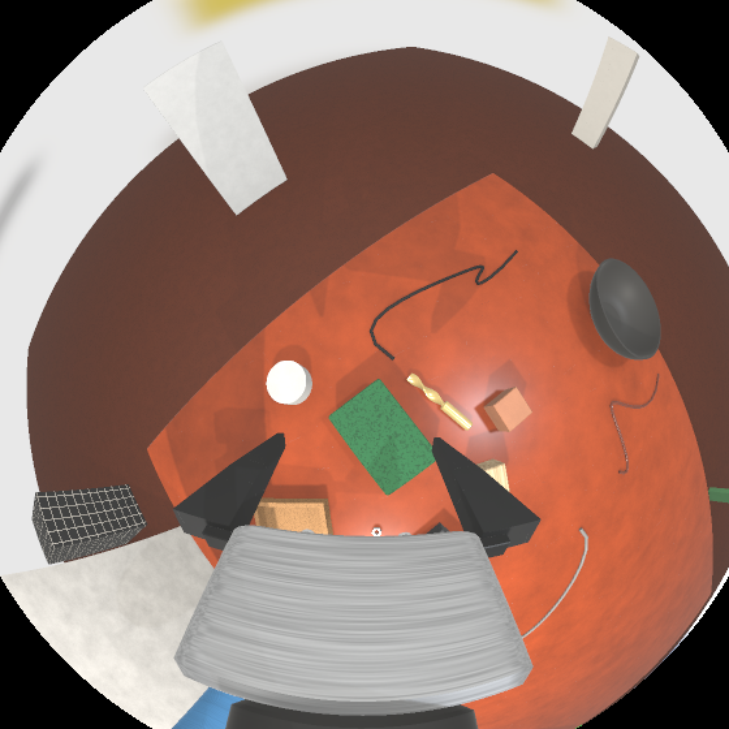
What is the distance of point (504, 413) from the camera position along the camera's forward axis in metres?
0.241

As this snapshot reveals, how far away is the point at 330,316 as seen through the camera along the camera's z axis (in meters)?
0.323

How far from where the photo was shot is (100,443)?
1091 mm

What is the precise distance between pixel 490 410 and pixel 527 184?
1.651 meters

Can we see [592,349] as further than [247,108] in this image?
No

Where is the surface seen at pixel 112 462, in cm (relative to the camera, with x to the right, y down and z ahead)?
(-162.5, 63.4, 104.7)

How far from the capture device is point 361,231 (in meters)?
1.125

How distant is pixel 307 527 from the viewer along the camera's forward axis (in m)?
0.267

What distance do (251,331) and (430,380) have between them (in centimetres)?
98.6

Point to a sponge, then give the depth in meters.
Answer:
(383, 436), 0.249 meters

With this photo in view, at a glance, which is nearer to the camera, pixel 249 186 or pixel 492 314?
pixel 492 314

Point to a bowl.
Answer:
(624, 311)

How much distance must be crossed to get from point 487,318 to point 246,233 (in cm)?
139.3

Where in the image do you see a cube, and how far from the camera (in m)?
(508,409), 0.241 m

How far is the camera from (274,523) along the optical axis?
0.272 meters

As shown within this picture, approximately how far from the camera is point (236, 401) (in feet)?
1.033

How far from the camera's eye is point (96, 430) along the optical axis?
1.117m

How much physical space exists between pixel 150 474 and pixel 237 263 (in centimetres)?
123.9

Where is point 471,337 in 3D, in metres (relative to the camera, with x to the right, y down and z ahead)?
(0.129, -0.032, 0.296)

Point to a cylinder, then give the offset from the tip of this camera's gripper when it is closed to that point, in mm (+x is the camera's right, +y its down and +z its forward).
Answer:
[289,383], offset (-81, -34, 112)

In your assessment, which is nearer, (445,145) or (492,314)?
(492,314)
